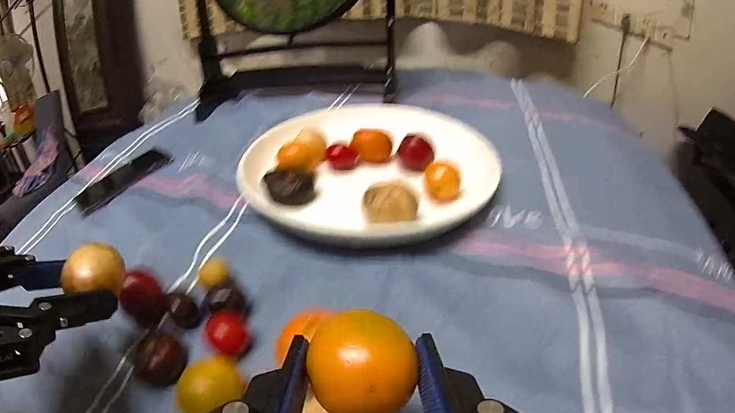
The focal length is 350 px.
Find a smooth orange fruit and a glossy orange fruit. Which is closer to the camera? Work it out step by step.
Smooth orange fruit: pixel (305, 325), depth ≈ 18.2 cm
Glossy orange fruit: pixel (442, 177), depth ≈ 29.3 cm
Comparison: 18.2 < 29.3
Closer to the camera: smooth orange fruit
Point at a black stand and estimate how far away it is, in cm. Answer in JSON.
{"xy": [220, 88], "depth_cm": 56.7}
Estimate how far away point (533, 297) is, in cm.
22.5
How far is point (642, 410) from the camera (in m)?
0.15
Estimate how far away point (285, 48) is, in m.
0.51
